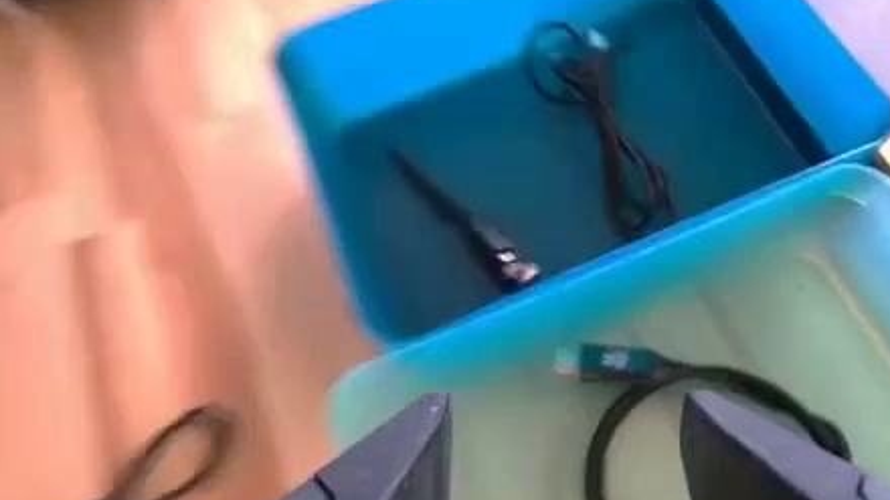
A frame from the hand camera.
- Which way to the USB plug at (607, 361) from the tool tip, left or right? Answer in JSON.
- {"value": "right"}
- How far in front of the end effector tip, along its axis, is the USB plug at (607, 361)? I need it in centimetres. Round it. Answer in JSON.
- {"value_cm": 19}
